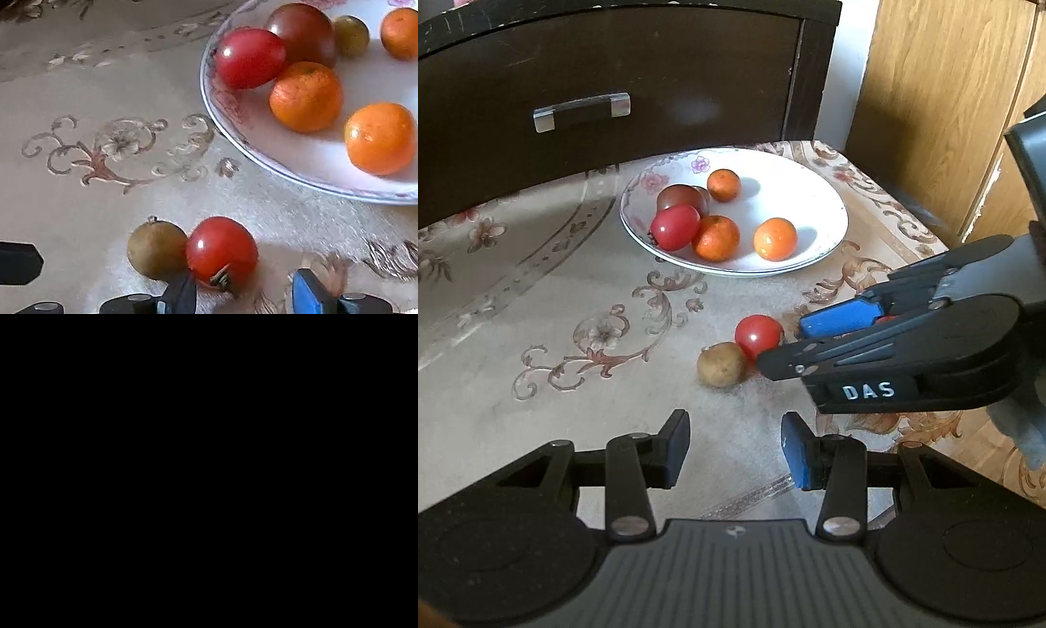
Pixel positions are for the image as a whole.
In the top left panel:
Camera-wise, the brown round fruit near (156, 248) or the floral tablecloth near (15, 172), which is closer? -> the brown round fruit
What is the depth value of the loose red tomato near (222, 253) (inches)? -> 6.3 in
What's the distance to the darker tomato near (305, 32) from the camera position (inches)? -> 8.2 in
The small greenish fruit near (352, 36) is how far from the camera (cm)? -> 22.8 cm
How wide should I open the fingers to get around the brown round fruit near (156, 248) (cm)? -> 2.5 cm
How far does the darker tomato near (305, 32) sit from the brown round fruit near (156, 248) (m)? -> 0.128 m
